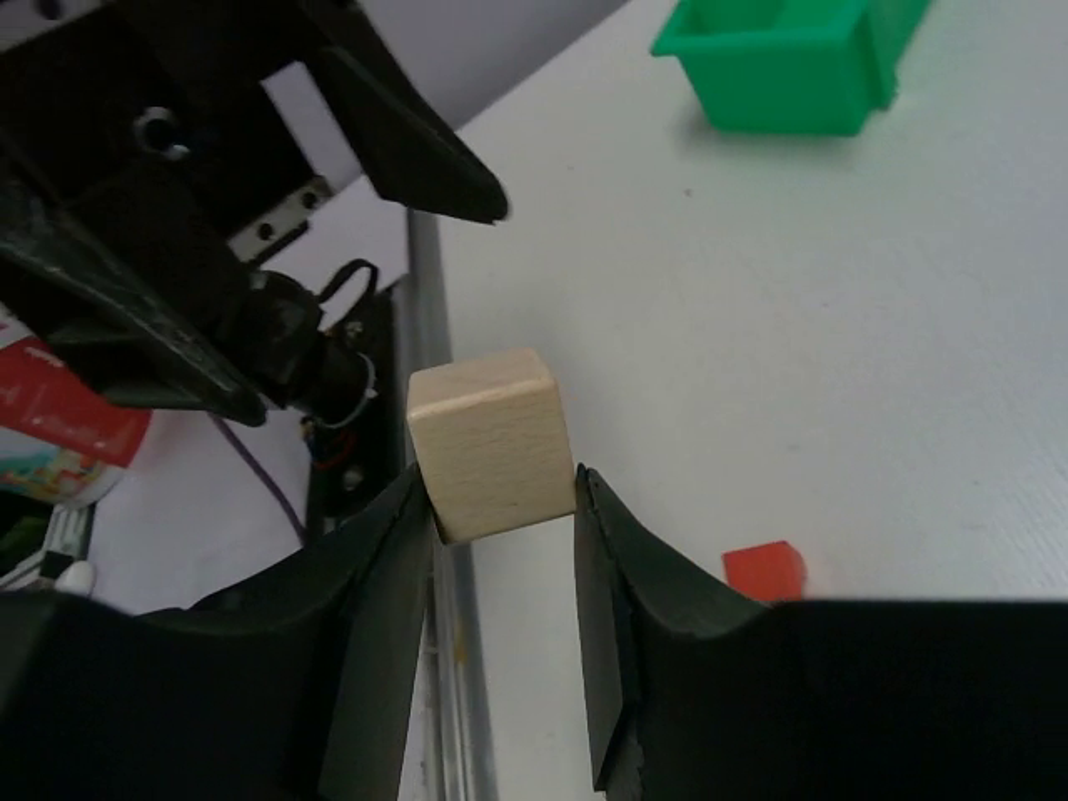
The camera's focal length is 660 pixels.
1. If I want to set a napkin beside the red-orange block seen at (770, 574) on the side away from the beige cube seen at (488, 426), which side of the red-orange block seen at (770, 574) is that in the image, right or left?
Options: left | right
right
2. Suppose the robot wants the red-orange block seen at (770, 574) to leave its view as fast as possible. Should it rotate the camera left or right?
Options: right | left
left
3. If a cord tied at the lens exactly reached the beige cube seen at (488, 426), would it be too short for the red-orange block seen at (770, 574)?
Options: yes | no
yes
4. If a flash went off at the camera, which object would its light reach first, the beige cube seen at (488, 426) or the red-orange block seen at (770, 574)?
Options: the beige cube | the red-orange block
the beige cube
